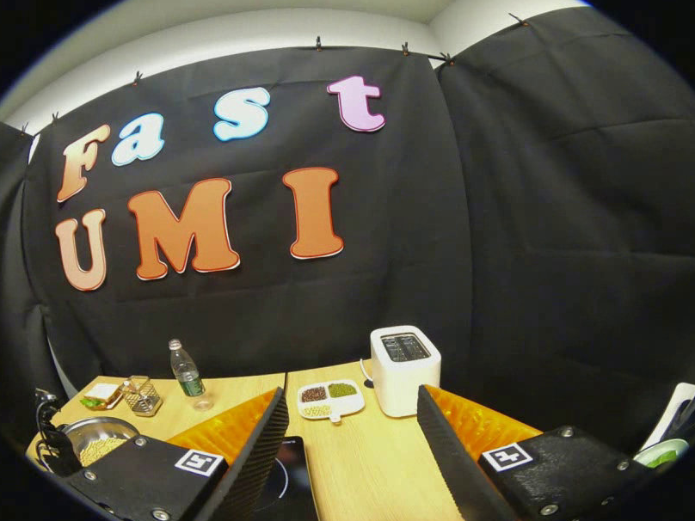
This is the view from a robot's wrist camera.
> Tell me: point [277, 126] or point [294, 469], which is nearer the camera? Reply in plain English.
Looks like point [294, 469].
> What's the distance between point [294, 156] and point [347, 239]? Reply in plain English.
Roughly 33.7 centimeters.
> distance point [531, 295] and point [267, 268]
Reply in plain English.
Close to 80.1 centimeters.
